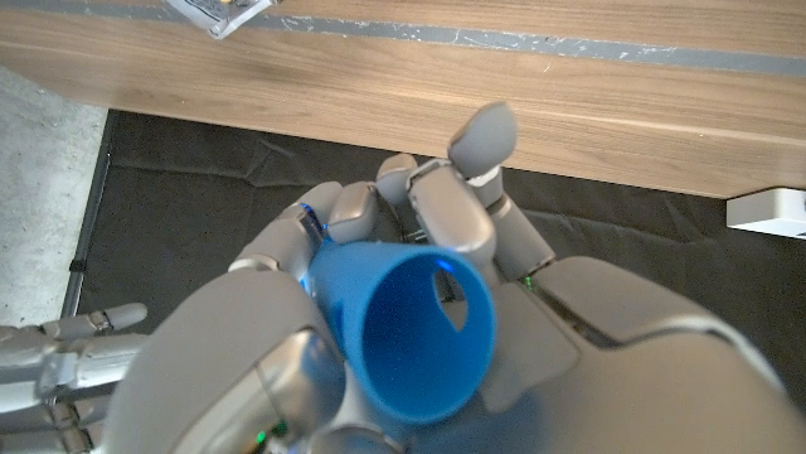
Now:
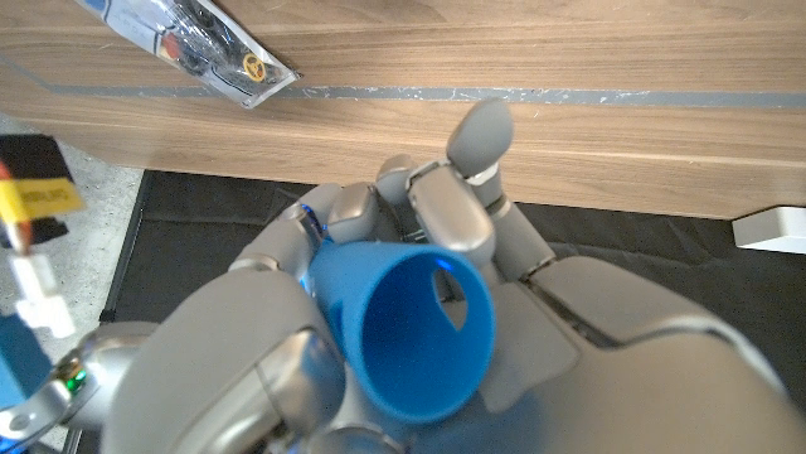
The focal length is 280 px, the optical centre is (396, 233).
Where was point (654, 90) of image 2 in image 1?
[682, 46]
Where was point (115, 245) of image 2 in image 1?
[81, 191]
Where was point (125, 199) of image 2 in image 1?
[89, 141]
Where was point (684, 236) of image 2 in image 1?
[677, 213]
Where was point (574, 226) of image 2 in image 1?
[570, 197]
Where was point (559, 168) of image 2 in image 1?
[563, 133]
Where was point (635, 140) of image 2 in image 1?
[648, 106]
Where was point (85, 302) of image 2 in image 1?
[52, 250]
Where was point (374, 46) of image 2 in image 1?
out of view
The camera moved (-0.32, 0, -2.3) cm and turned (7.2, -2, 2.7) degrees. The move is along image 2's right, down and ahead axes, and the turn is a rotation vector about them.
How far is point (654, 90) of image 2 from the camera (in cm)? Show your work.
Match in image 1: (682, 46)
Lens distortion: small, but non-square pixels can throw off triangulation
Depth by eye: about 26.9 cm
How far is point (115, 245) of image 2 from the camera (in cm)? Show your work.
Match in image 1: (81, 191)
Lens distortion: small
Corrected for the turn = (81, 191) rotated by (-7.2, 2, -2.7) degrees = (104, 241)
Shift in x = 104 - 115 = -11 px
Pixels from centre = 104 - 396 = -292 px
Depth = (focal length * move right - pixels from centre * move ahead) / shift = (280 * (-0.32) - (-292) * (-2.3)) / (-11) = (-89.6 - 671.6) / (-11) = -761.2 / (-11) = 69.2 cm
